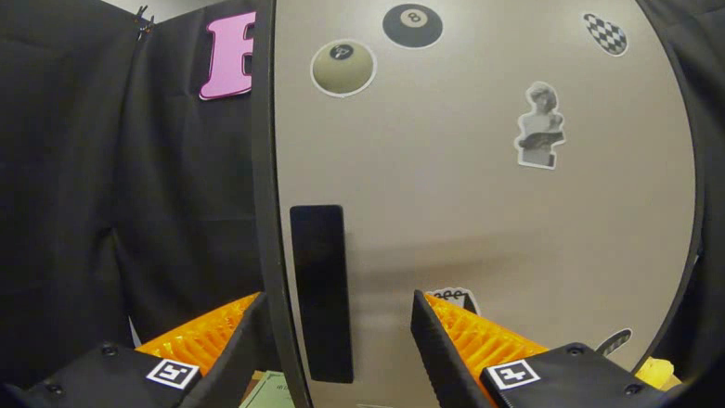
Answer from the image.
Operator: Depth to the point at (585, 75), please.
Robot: 6.1 in.
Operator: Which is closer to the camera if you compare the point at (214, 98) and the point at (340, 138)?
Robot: The point at (340, 138).
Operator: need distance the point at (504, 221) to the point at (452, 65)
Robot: 4.6 in.
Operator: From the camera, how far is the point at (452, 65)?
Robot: 6.5 in.
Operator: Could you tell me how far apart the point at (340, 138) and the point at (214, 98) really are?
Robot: 23.8 in.
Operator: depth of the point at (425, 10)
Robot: 6.5 in.
